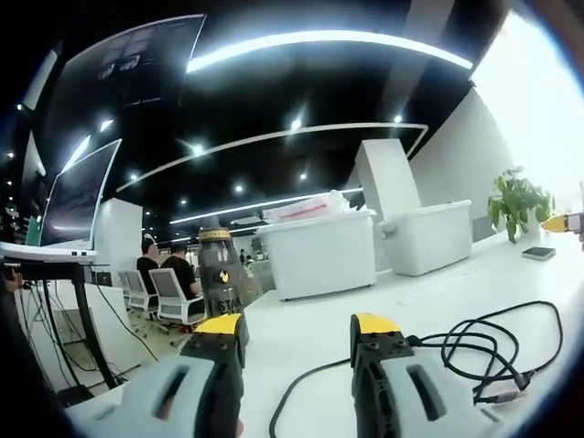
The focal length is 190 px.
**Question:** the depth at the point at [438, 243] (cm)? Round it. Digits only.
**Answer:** 56

